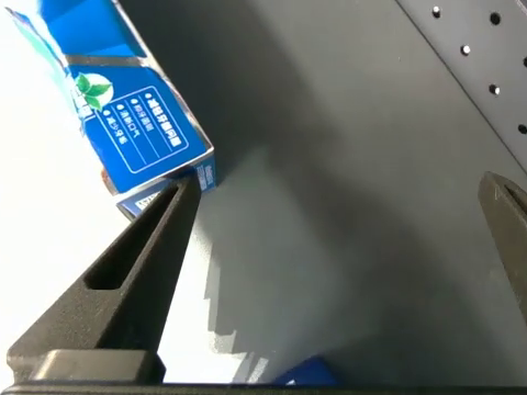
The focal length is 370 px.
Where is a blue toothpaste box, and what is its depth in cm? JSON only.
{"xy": [143, 132], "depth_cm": 12.3}
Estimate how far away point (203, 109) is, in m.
0.176
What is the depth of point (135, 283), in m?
0.082
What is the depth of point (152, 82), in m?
0.128
